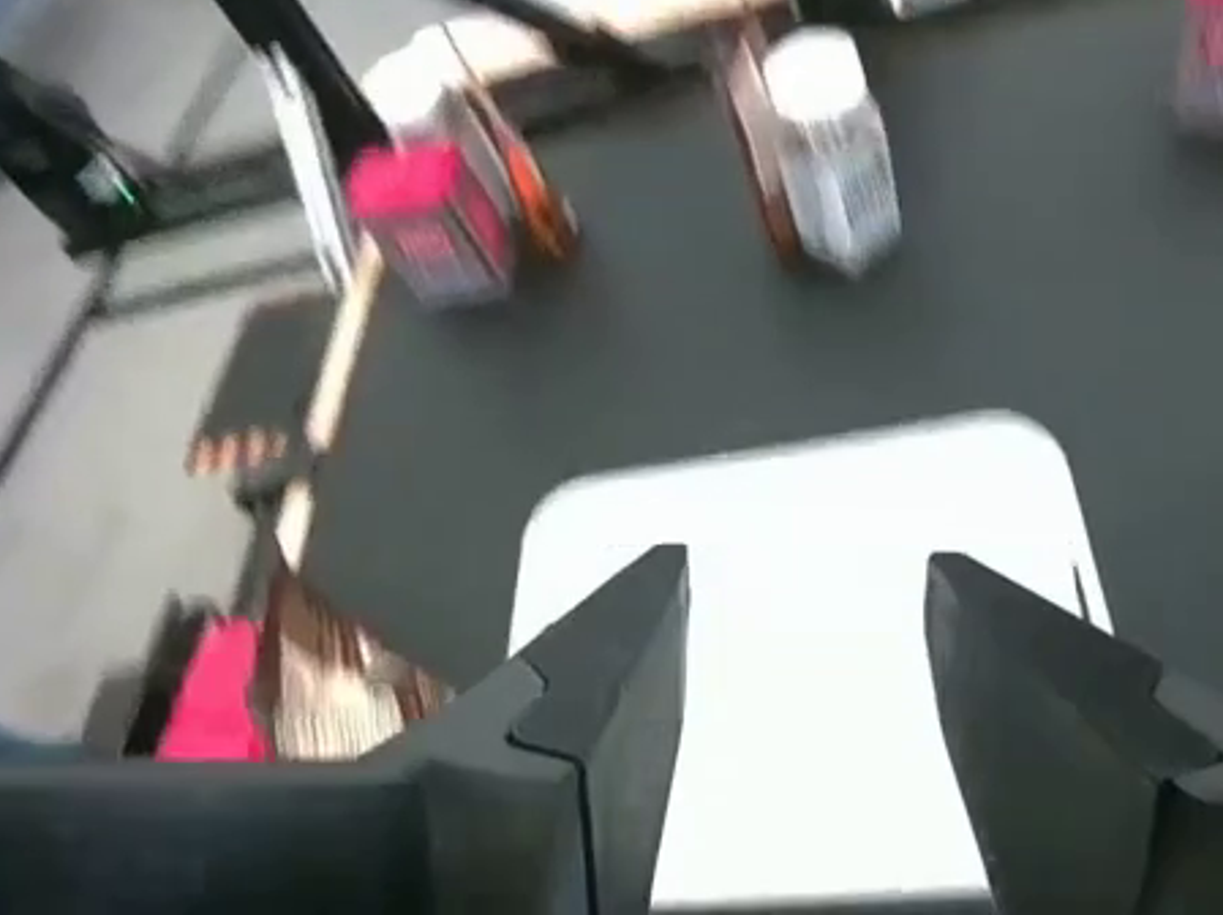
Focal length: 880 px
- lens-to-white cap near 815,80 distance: 409 mm
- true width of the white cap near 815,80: 44 mm
